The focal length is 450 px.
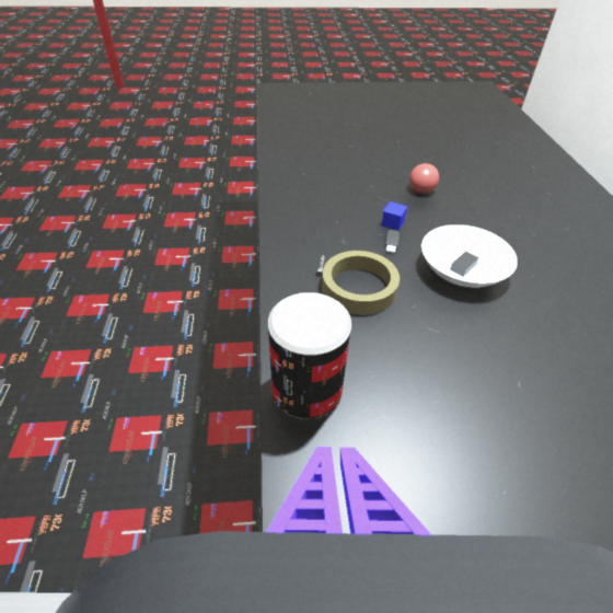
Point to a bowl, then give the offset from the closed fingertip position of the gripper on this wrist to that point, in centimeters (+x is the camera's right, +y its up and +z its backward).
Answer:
(472, 242), offset (22.7, 13.4, -50.7)

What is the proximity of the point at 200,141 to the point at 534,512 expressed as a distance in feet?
7.318

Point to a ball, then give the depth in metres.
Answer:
(424, 178), 0.725 metres

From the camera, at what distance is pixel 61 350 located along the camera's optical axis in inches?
50.67

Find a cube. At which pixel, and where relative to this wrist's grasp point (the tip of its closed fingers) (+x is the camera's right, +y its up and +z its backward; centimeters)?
(393,216), offset (12.1, 17.7, -53.7)

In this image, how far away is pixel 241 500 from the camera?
0.998m

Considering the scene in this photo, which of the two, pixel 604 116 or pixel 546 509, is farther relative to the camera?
pixel 604 116

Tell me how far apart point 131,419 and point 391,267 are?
852 mm

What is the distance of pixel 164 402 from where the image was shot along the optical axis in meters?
1.173

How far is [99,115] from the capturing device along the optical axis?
8.014 ft

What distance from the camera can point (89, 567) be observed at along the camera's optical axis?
0.899m

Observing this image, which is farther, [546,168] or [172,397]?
[172,397]

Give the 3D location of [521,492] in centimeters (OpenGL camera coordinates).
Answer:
(19.3, -16.6, -40.1)

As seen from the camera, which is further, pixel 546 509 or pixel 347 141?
pixel 347 141

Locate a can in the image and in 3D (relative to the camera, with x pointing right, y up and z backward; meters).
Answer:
[308, 354], at (0.001, -0.040, -0.373)

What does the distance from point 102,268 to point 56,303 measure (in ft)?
0.640

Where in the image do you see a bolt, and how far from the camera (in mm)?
(320,267), 605 mm

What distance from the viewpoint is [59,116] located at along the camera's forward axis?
242.3cm

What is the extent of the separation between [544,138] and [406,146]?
0.969 ft

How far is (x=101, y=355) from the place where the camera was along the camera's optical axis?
127.9cm

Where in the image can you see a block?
(464, 264)

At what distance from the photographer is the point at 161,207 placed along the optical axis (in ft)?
5.969

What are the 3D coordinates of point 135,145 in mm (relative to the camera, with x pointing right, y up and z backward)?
(-843, 794, -2204)
